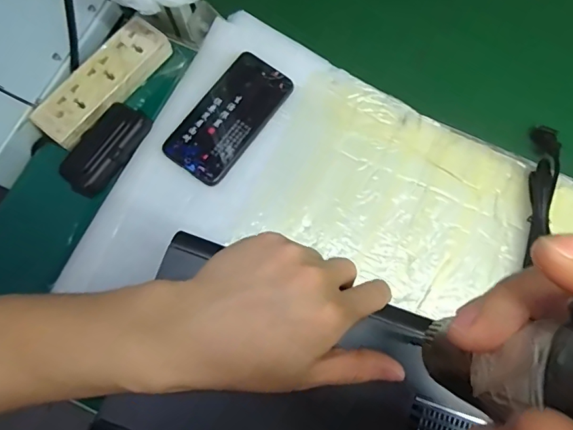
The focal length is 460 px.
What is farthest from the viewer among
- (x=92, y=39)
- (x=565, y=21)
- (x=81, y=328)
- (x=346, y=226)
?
(x=565, y=21)

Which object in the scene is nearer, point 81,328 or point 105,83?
point 81,328

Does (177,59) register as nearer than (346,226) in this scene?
No

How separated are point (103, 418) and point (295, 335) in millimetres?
133

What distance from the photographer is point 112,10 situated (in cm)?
56.3

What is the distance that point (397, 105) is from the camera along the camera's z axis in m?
0.535

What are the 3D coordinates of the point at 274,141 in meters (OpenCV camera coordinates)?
(-0.013, -0.084, 0.526)

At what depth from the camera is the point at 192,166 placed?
51.4cm

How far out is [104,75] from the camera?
532mm

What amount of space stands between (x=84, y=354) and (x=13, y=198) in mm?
351

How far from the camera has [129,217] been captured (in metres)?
0.511

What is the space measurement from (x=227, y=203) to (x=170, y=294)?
254mm

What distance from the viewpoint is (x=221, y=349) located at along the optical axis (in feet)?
0.816

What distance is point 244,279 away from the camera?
0.851 feet

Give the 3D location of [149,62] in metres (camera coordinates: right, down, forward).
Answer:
(-0.158, -0.178, 0.541)

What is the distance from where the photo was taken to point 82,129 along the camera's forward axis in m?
0.522

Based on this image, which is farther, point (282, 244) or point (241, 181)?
point (241, 181)

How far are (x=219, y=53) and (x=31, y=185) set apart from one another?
255 millimetres

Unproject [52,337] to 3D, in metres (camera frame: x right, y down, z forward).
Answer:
(-0.127, 0.066, 0.264)

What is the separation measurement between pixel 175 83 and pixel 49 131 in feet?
0.481

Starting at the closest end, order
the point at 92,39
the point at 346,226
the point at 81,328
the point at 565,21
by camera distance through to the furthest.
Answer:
the point at 81,328 → the point at 346,226 → the point at 92,39 → the point at 565,21

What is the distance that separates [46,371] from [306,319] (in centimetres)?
14.3

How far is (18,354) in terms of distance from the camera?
0.271m
